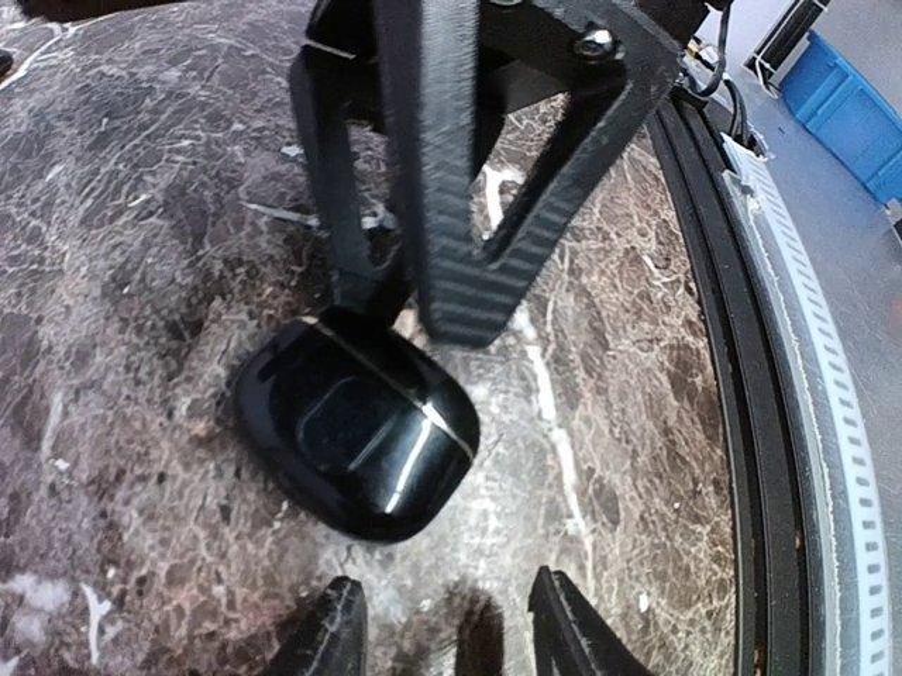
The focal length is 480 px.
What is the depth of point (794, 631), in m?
0.121
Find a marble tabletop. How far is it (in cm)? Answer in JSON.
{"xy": [141, 211], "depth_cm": 12.7}
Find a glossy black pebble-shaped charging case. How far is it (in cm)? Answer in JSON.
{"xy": [353, 437], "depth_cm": 9.2}
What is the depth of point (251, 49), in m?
0.185
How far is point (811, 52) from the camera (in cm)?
45.0
